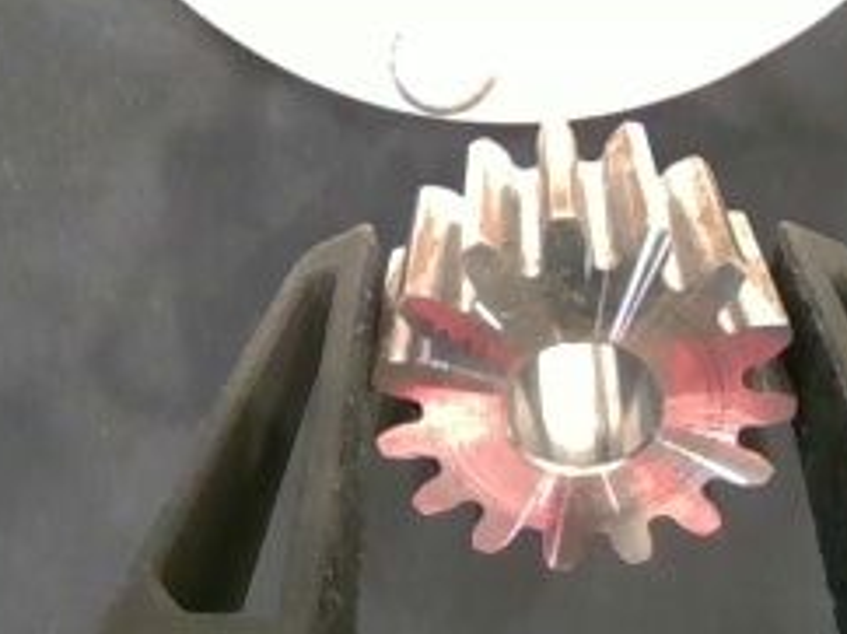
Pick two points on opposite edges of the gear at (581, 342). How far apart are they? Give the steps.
Physical size ~ 4.0 cm
Edges: (571, 133), (591, 532)
Size in pixels = sqrt((591 - 571)**2 + (532 - 133)**2) = 400 px
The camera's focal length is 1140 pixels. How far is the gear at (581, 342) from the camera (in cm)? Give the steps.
Distance = focal length * physical size / size in pixels = 1140 * 4.0 / 400 = 11.4 cm
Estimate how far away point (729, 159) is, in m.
0.178
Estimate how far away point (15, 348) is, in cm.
19.6
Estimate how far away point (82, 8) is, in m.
0.169
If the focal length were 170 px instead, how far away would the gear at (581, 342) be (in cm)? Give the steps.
Distance = focal length * physical size / size in pixels = 170 * 4.0 / 400 = 1.7 cm
